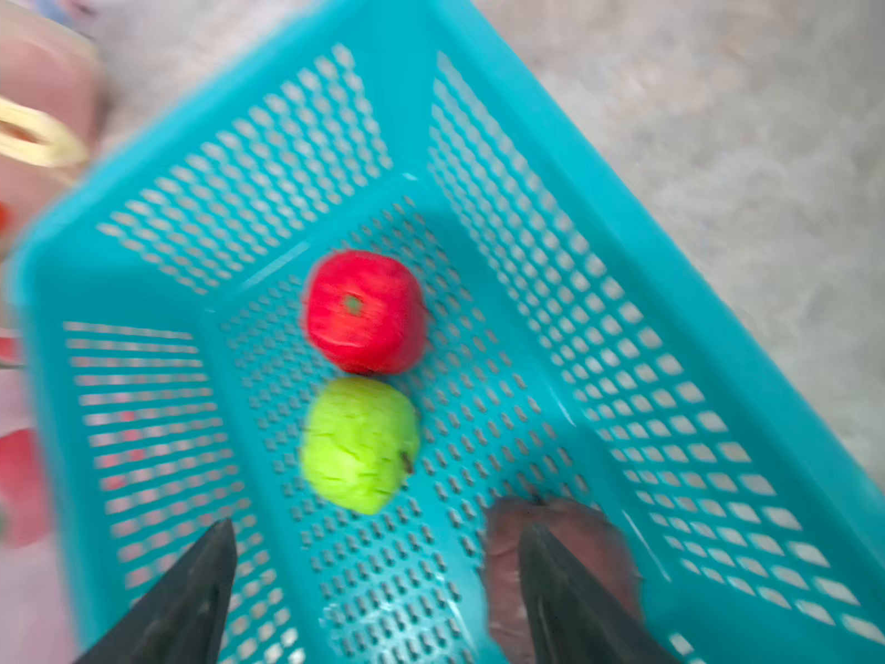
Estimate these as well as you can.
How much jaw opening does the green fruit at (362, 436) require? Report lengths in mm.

61

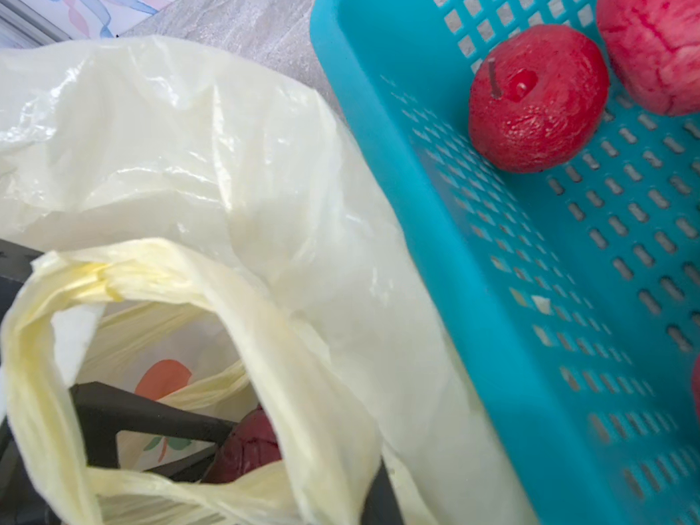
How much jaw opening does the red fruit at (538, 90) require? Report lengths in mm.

55

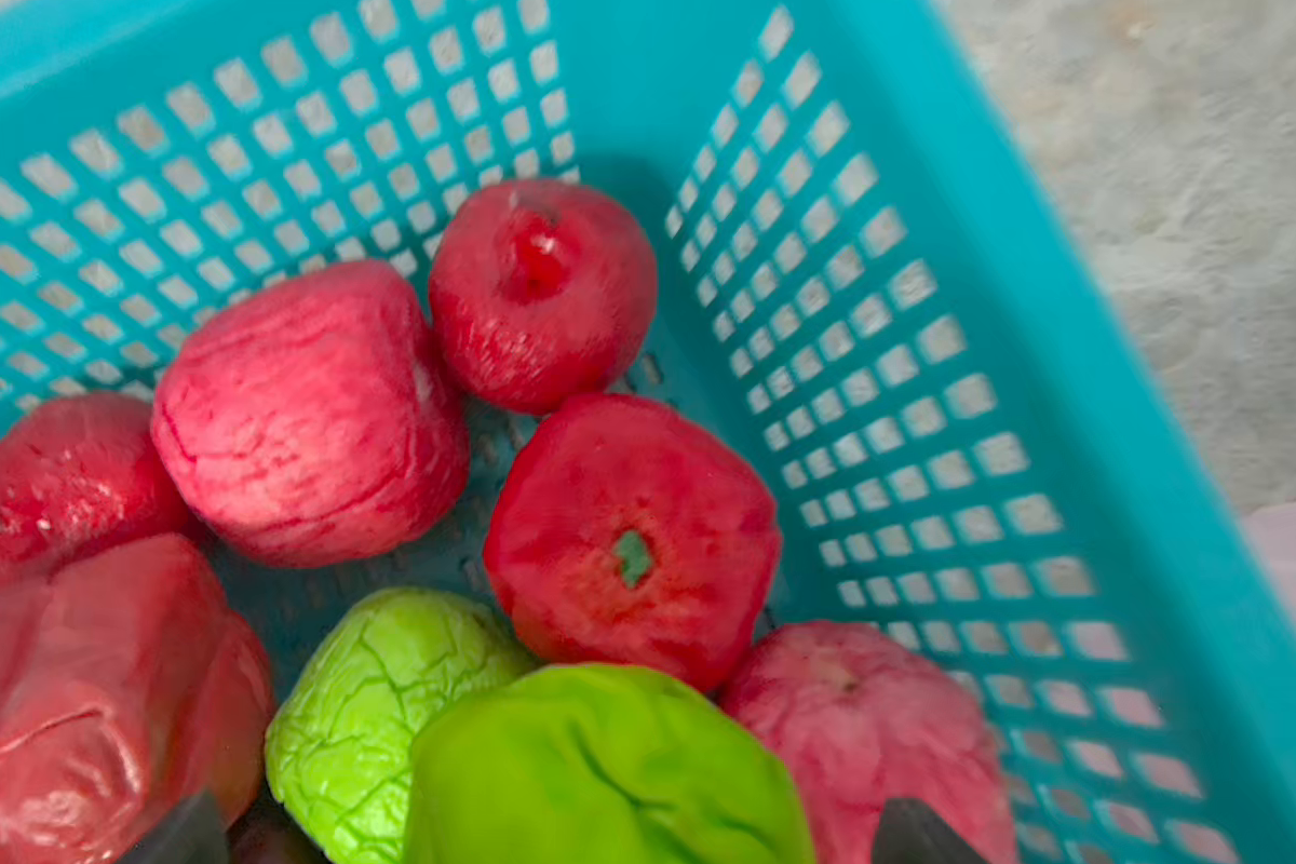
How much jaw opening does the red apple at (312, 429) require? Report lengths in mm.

65

